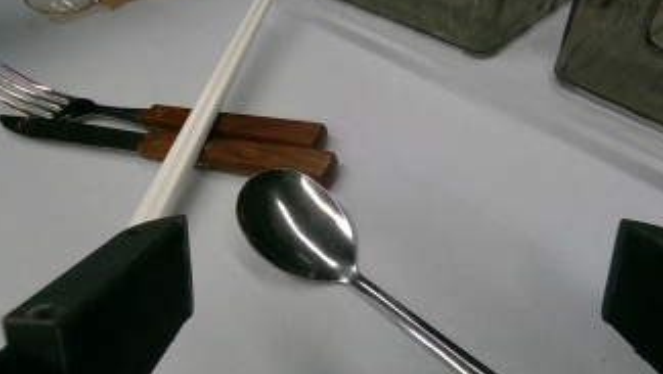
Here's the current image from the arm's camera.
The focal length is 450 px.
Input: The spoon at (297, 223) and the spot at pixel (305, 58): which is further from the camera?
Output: The spot at pixel (305, 58).
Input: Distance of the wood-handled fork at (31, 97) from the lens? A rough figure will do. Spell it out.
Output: Two hundred seventy-two millimetres.
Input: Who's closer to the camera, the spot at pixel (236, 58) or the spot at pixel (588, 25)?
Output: The spot at pixel (588, 25).
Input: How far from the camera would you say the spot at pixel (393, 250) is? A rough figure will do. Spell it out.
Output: One hundred sixty-one millimetres.
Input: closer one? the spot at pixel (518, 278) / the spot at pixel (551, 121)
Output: The spot at pixel (518, 278).
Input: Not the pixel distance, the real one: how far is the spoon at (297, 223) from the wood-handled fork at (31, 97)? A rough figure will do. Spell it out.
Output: Two hundred ten millimetres.
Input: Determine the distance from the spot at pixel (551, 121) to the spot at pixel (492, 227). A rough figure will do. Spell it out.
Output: Sixty-six millimetres.
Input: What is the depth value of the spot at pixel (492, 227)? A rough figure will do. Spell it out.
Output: One hundred sixty millimetres.
